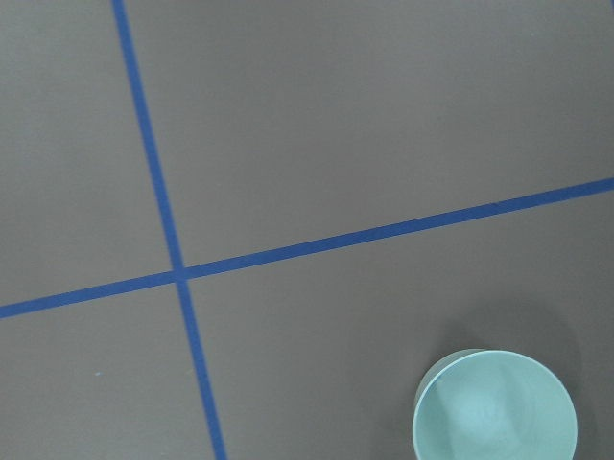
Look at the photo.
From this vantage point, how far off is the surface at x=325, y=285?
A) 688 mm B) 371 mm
B
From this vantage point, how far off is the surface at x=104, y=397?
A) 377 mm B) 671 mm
A
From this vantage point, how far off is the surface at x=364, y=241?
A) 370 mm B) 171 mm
A
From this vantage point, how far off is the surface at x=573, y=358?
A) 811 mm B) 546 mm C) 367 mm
C
